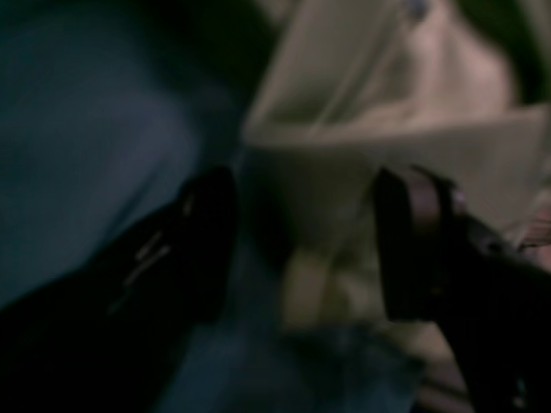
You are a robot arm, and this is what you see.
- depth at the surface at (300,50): 112 millimetres
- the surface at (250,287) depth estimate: 129 millimetres
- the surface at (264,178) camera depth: 127 millimetres
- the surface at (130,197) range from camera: 108 millimetres
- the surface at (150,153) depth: 111 millimetres
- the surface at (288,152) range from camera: 112 millimetres
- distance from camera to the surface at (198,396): 119 millimetres
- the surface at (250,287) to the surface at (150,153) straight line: 55 millimetres
